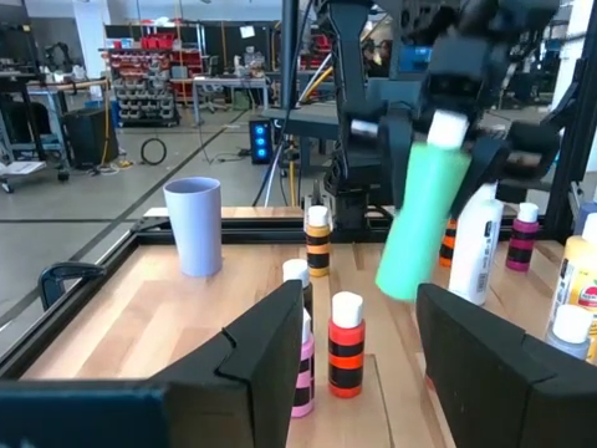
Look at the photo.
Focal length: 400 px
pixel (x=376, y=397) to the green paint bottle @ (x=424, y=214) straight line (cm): 18.2
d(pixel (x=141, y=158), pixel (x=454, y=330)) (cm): 471.8
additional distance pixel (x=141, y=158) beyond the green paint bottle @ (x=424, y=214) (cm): 409.6
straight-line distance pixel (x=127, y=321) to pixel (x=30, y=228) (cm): 286.7
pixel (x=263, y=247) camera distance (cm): 67.8
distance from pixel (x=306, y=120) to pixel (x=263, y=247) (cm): 51.1
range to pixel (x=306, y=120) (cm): 107.3
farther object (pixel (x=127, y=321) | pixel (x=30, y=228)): pixel (x=30, y=228)
